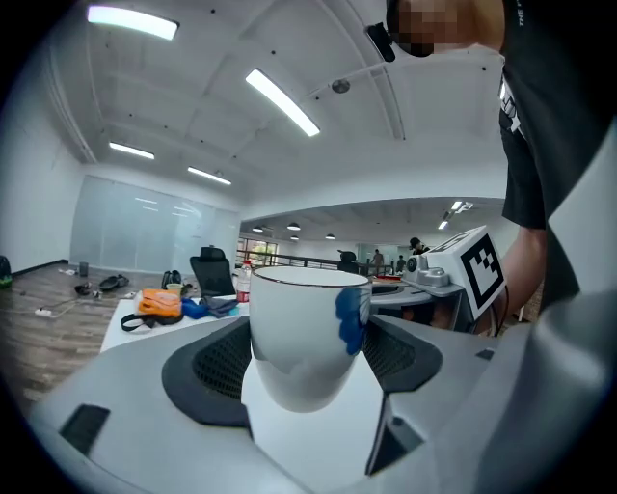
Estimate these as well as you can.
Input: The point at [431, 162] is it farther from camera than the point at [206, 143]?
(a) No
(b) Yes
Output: a
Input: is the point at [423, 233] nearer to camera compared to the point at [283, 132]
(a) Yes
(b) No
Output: b
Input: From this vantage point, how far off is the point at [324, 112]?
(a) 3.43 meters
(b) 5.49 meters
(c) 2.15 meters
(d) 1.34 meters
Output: c
